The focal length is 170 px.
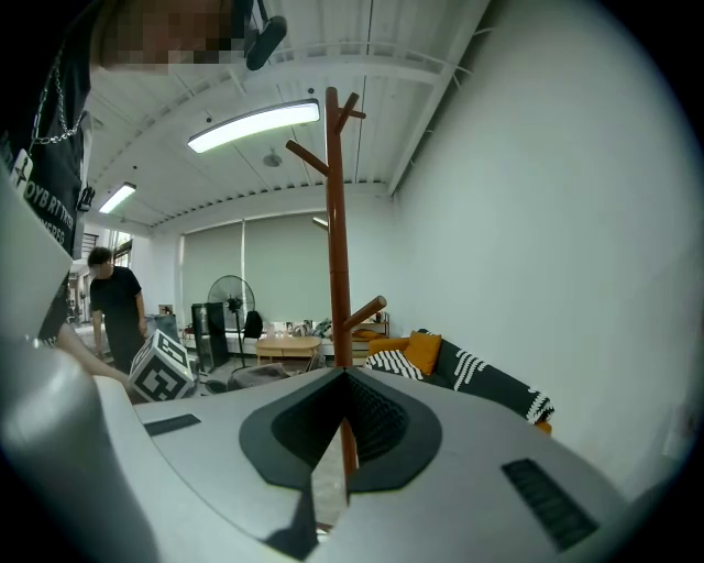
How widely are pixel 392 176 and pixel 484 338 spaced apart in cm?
247.0

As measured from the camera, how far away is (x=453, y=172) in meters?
1.108

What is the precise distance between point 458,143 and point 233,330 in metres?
3.592

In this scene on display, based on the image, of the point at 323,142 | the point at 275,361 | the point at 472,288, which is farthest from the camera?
the point at 275,361

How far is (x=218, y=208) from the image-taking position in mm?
2419

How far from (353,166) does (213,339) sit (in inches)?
127.76

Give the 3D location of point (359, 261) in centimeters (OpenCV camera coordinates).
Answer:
(12.7, -35.1, 253.5)

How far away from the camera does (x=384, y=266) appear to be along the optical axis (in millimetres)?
2505

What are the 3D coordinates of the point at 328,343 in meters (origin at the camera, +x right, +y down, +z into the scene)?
(-0.340, 0.901, 2.416)

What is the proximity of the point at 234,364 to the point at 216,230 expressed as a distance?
249.9cm

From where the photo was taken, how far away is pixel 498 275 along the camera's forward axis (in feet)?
2.676

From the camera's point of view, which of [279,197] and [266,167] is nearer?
[266,167]

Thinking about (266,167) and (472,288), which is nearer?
(472,288)

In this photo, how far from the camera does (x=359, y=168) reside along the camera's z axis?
2.109 m

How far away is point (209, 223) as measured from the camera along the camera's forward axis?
247.4 centimetres

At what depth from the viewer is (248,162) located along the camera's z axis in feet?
5.409

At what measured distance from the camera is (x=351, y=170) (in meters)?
2.156

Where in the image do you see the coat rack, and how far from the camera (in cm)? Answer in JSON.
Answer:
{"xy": [333, 252], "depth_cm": 27.5}
